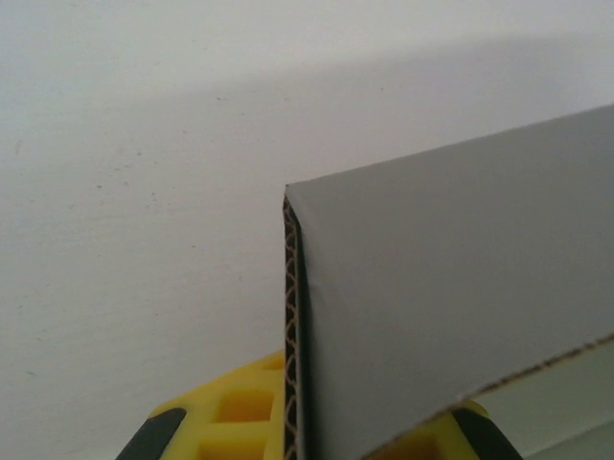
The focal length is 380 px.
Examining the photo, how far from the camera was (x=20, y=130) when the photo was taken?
0.443 ft

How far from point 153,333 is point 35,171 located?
0.237ft

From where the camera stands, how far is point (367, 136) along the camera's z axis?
16.6 centimetres

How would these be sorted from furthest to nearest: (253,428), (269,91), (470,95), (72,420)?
(470,95) → (269,91) → (72,420) → (253,428)

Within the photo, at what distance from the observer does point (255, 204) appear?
14.7cm

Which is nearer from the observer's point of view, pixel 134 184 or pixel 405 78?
pixel 134 184

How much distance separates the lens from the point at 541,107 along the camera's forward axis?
0.194 meters

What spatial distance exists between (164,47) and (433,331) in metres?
0.150

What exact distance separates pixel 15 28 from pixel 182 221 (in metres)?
0.100

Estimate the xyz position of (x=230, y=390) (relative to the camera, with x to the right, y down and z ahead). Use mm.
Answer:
(-14, 32, 74)

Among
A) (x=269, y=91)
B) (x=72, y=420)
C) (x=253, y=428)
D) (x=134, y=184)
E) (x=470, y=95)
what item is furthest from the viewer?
(x=470, y=95)

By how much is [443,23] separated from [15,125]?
0.199 m

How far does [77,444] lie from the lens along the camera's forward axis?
4.54 inches

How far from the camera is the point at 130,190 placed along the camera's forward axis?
0.453 ft

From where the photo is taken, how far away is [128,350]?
0.125 metres

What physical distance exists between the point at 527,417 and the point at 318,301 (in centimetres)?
10.1

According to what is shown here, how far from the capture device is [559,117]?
0.191 m

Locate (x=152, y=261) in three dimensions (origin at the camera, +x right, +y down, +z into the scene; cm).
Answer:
(-5.4, 1.1, 13.4)

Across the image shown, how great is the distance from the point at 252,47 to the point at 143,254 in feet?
0.331

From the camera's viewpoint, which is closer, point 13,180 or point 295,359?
point 295,359

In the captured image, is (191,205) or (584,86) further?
(584,86)

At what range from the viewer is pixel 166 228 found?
138mm

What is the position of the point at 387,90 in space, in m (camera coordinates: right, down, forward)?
(0.039, -0.065, 0.175)
